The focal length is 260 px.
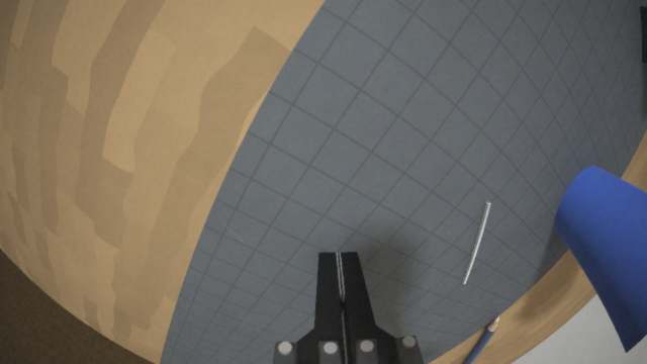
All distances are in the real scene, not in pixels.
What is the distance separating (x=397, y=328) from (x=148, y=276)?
0.177 m

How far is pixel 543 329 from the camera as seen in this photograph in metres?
0.223

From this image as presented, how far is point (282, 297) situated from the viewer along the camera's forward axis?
144 mm

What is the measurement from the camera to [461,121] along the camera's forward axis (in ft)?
0.317

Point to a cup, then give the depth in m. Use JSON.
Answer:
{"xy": [595, 244], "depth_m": 0.085}

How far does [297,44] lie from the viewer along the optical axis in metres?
0.082

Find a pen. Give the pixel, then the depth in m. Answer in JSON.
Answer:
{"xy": [482, 342], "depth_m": 0.186}

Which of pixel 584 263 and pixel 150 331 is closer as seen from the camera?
pixel 584 263

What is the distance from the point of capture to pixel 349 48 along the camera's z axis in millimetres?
84

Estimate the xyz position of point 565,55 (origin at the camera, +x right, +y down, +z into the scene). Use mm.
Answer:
(119, -62, 79)

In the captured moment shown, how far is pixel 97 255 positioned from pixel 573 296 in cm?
47.4

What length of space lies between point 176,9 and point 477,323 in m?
0.287

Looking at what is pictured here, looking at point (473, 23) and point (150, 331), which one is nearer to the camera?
point (473, 23)

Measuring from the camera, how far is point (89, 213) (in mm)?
114

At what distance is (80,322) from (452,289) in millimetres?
559

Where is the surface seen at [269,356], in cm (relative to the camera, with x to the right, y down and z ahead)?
(-4.6, 14.8, 18.6)

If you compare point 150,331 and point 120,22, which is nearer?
point 120,22

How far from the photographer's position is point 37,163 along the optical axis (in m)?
0.096

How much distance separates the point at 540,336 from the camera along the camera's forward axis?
235 millimetres
